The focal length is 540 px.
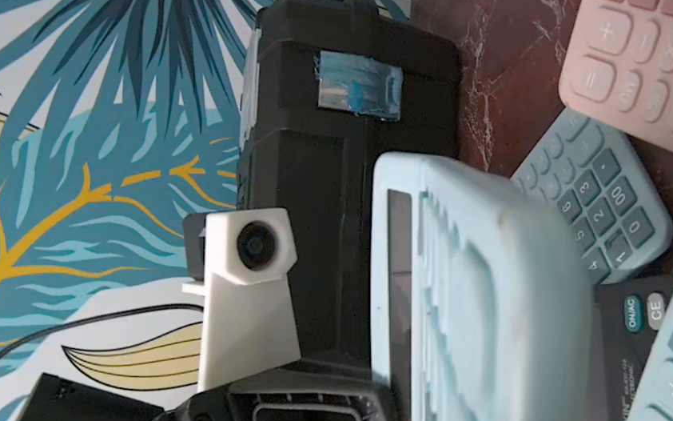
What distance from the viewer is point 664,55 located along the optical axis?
216 millimetres

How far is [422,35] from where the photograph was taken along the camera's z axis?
0.51m

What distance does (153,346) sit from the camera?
2.219 ft

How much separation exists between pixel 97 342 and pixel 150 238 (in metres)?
0.12

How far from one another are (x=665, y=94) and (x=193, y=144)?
0.56 metres

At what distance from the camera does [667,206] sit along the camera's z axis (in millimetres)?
260

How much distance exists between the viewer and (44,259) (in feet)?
2.14

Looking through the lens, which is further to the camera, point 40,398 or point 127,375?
point 127,375

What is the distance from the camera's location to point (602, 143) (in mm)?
296

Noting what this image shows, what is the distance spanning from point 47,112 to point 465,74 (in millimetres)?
431

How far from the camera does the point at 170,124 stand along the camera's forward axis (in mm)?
682

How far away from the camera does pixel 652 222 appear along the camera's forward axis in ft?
0.83

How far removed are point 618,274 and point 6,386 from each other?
62.3cm

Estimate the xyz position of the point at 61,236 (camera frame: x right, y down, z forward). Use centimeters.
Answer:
(-27.2, 2.9, 65.8)

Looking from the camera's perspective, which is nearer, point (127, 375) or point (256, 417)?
point (256, 417)

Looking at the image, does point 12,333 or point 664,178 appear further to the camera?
point 12,333

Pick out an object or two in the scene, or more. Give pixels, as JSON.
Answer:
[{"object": "calculator", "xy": [488, 400]}]

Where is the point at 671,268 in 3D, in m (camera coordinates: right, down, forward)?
(0.179, 0.028, 0.253)
